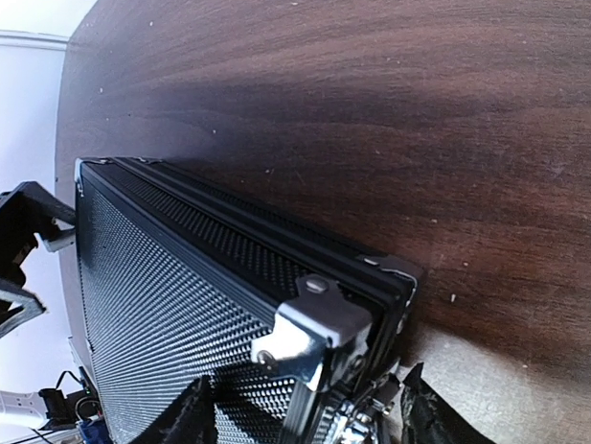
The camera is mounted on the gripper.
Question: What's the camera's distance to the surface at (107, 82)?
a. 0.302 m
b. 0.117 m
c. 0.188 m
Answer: a

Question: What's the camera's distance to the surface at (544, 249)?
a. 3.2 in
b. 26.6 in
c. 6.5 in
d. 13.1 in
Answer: a

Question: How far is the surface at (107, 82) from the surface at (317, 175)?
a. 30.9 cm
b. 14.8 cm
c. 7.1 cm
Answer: a

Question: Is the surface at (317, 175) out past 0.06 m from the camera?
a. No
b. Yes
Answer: b

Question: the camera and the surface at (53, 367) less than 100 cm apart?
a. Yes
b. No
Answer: a

